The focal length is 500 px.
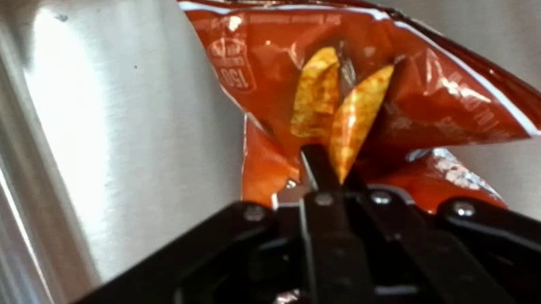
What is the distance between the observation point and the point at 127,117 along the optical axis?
23.6cm

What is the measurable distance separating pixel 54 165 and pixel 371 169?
0.515 ft

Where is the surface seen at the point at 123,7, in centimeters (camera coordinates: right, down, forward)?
(-6.7, -6.6, 22.1)

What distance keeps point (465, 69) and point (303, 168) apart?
5.4 cm

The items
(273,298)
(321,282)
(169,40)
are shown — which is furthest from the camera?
(169,40)

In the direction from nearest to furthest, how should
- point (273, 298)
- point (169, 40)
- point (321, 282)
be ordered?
point (321, 282), point (273, 298), point (169, 40)

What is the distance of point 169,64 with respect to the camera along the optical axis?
23.0 cm

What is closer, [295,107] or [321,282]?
[321,282]

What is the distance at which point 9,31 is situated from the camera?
21.5 cm

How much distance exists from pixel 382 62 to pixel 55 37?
151 millimetres

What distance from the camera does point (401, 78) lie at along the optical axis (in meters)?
0.15

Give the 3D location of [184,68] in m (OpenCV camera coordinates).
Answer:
(-0.040, -0.039, 0.230)

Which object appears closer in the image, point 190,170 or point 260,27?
point 260,27

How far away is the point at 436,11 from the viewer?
0.23 metres

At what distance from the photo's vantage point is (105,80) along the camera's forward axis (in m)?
0.23

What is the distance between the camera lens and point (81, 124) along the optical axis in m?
0.23

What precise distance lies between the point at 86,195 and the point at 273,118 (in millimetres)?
127

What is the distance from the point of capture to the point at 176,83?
0.23m

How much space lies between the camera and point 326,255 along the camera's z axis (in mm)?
100

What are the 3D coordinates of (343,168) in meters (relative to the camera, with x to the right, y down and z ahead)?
(0.021, 0.005, 0.148)

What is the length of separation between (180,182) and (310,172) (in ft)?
0.37

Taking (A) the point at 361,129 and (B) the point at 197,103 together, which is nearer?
(A) the point at 361,129

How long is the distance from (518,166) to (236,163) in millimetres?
134
